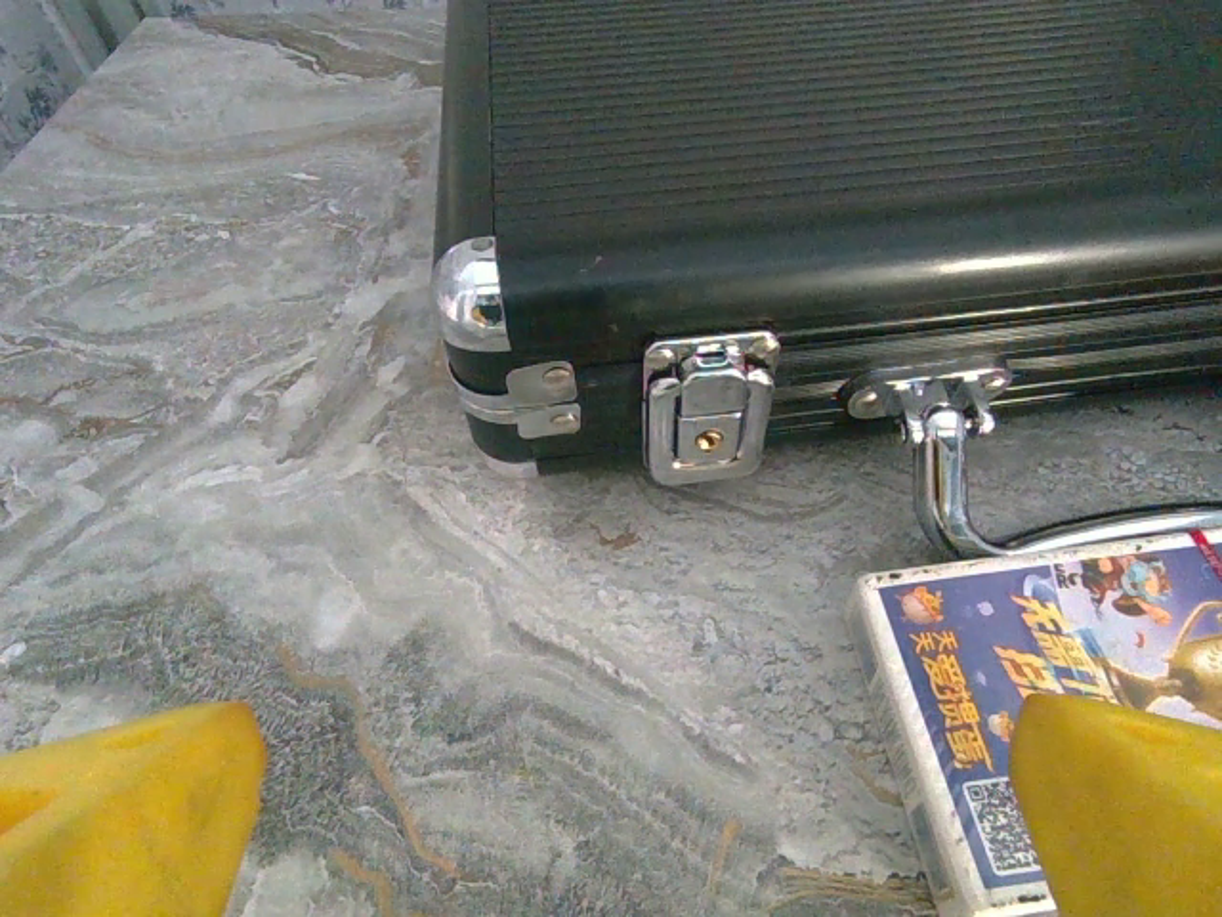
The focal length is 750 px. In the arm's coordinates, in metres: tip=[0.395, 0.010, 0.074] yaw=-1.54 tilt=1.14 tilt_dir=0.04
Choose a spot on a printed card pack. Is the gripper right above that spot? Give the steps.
Printed card pack: pixel (970, 684)
Spot straight below the gripper: (638, 848)
Offset right in the image ≈ 0.061 m
Offset up in the image ≈ 0.022 m
Image right, in the arm's axes = (cos(yaw), sin(yaw)) = (cos(-1.54), sin(-1.54)) = (0.031, -1.000)
Image up, in the arm's axes = (-sin(yaw), cos(yaw)) = (1.000, 0.031)
Move = offset right × image right + offset up × image up = 0.061 × (0.031, -1.000) + 0.022 × (1.000, 0.031) = (0.024, -0.060) m
New position = tip + move = (0.395, 0.010) + (0.024, -0.060) = (0.419, -0.050) m
Distance to move = √(0.024² + (-0.060)²) = 0.065 m
Lined up (within 0.02 m)? 0.065 ≥ 0.02, so no
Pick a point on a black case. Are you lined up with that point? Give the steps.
Black case: pixel (821, 211)
Spot straight below the gripper: (638, 848)
Offset right in the image ≈ 0.038 m
Offset up in the image ≈ 0.095 m
Image right, in the arm's axes = (cos(yaw), sin(yaw)) = (cos(-1.54), sin(-1.54)) = (0.031, -1.000)
Image up, in the arm's axes = (-sin(yaw), cos(yaw)) = (1.000, 0.031)
Move = offset right × image right + offset up × image up = 0.038 × (0.031, -1.000) + 0.095 × (1.000, 0.031) = (0.096, -0.035) m
New position = tip + move = (0.395, 0.010) + (0.096, -0.035) = (0.491, -0.025) m
Distance to move = √(0.096² + (-0.035)²) = 0.102 m
Lined up (within 0.02 m)? 0.102 ≥ 0.02, so no
